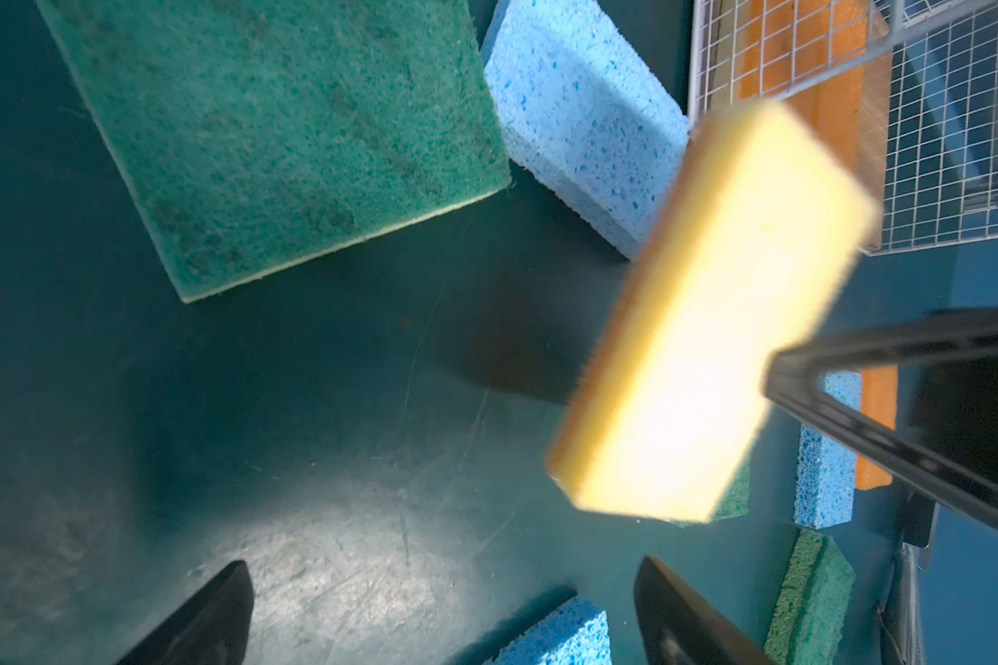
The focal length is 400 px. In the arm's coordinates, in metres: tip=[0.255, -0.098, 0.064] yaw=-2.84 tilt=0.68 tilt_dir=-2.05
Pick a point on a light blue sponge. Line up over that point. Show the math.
Light blue sponge: pixel (570, 639)
Where the gripper would land: (372, 483)
Offset right in the picture ≈ 0.082 m
Offset up in the picture ≈ -0.073 m
Picture right, in the arm's axes = (cos(yaw), sin(yaw)) = (cos(-2.84), sin(-2.84)) = (-0.955, -0.297)
Picture up, in the arm's axes = (-sin(yaw), cos(yaw)) = (0.297, -0.955)
Move = offset right × picture right + offset up × picture up = 0.082 × (-0.955, -0.297) + (-0.073) × (0.297, -0.955) = (-0.100, 0.045) m
Goal = tip + move = (0.255, -0.098) + (-0.100, 0.045) = (0.155, -0.053) m
Distance to move = √((-0.100)² + 0.045²) = 0.110 m
Lined up to begin with (within 0.02 m)? 0.110 ≥ 0.02, so no
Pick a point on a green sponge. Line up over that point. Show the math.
Green sponge: pixel (288, 93)
Where the gripper would land: (372, 483)
Offset right in the picture ≈ -0.030 m
Offset up in the picture ≈ 0.111 m
Picture right, in the arm's axes = (cos(yaw), sin(yaw)) = (cos(-2.84), sin(-2.84)) = (-0.955, -0.297)
Picture up, in the arm's axes = (-sin(yaw), cos(yaw)) = (0.297, -0.955)
Move = offset right × picture right + offset up × picture up = -0.030 × (-0.955, -0.297) + 0.111 × (0.297, -0.955) = (0.062, -0.097) m
Goal = tip + move = (0.255, -0.098) + (0.062, -0.097) = (0.317, -0.195) m
Distance to move = √(0.062² + (-0.097)²) = 0.115 m
Lined up to begin with (within 0.02 m)? 0.115 ≥ 0.02, so no
